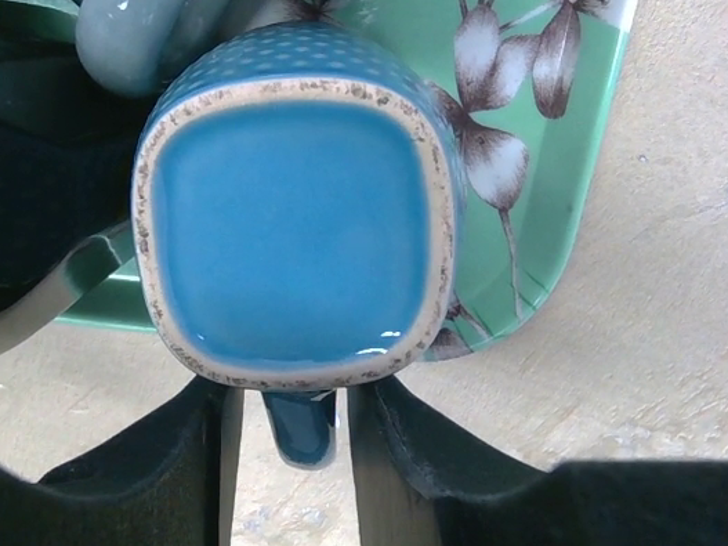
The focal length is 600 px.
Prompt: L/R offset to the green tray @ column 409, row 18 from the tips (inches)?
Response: right by 1.3 inches

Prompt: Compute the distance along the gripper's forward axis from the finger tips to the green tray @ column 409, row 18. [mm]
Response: about 94 millimeters

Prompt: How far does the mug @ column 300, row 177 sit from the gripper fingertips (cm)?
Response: about 6.9 centimeters

